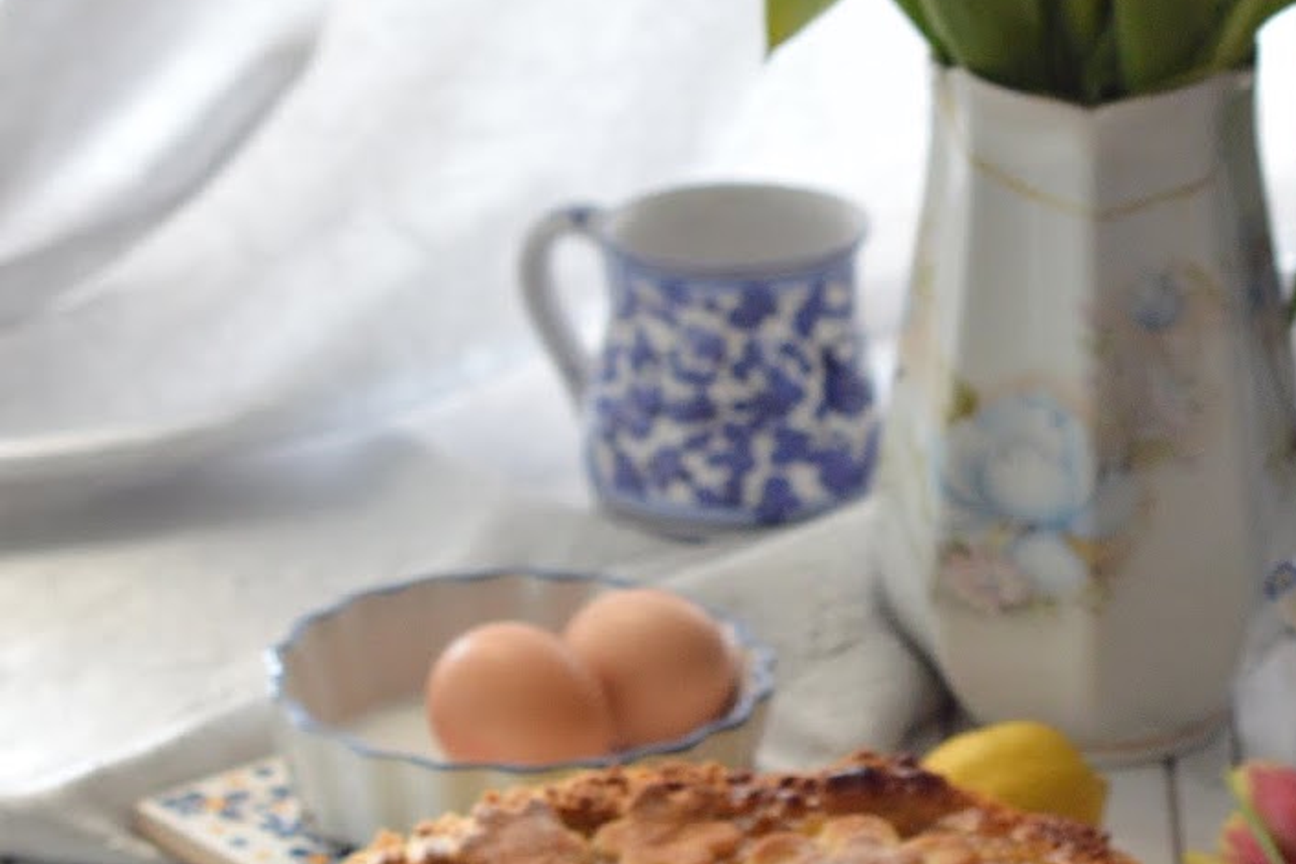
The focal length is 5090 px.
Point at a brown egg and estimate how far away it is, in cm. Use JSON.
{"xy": [514, 699], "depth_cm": 150.1}
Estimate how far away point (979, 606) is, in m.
1.580
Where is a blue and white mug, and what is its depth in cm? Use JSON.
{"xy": [715, 353], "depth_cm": 172.6}
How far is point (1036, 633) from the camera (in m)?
1.576
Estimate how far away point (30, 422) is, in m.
1.772
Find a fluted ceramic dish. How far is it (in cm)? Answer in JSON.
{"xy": [386, 681], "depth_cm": 159.2}
